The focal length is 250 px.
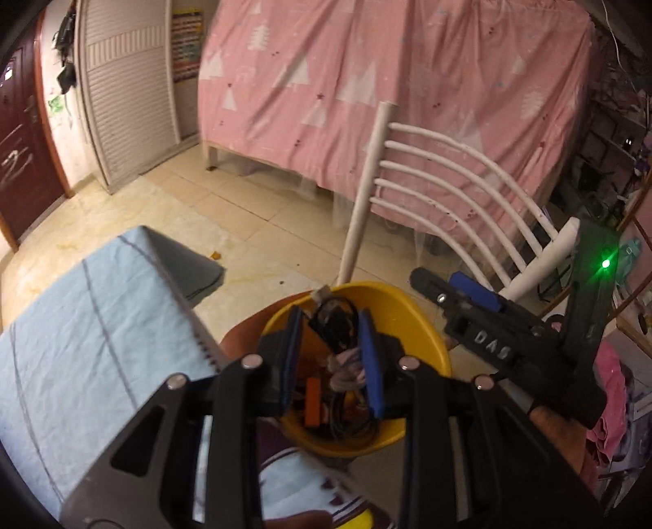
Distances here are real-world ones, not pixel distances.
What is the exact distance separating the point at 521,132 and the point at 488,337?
1.087m

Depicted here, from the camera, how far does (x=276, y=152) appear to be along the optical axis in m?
1.258

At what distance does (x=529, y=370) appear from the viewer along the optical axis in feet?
0.284

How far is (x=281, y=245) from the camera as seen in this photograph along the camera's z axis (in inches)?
49.25

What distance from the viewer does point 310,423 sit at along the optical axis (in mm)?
343

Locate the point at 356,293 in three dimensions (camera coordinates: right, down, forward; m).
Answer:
(0.038, 0.052, 0.354)

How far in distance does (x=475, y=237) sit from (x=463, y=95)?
0.900 meters

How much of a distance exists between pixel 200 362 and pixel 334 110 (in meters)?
1.167

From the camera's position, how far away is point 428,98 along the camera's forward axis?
879 millimetres

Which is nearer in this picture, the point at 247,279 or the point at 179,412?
the point at 179,412

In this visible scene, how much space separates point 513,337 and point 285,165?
4.353 feet

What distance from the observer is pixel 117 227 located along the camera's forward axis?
1175 millimetres

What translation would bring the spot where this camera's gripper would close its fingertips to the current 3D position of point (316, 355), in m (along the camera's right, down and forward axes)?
(-0.025, 0.150, 0.314)

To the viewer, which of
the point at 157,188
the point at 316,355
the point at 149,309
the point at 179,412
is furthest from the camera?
the point at 157,188

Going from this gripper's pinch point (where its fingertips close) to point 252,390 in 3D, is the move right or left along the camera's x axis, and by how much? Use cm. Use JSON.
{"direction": "left", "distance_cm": 2.4}

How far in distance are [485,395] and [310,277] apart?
1.094 meters

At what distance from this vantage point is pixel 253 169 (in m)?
1.633

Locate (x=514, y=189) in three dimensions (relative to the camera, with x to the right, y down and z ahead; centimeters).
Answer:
(25.2, -9.3, 26.7)

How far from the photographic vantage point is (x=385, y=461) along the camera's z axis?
0.625 meters

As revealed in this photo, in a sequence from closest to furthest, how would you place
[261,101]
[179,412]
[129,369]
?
[179,412]
[129,369]
[261,101]

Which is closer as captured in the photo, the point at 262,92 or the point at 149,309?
the point at 149,309

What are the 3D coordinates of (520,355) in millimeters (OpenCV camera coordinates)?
(97, 50, 93)

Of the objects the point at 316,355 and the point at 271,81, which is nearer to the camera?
the point at 316,355

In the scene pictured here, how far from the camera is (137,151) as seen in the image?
1434 mm

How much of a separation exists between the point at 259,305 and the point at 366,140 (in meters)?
0.856

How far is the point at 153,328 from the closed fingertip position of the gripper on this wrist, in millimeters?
145

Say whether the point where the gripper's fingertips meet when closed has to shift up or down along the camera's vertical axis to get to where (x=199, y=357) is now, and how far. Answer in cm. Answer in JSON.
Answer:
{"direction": "down", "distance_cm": 3.8}
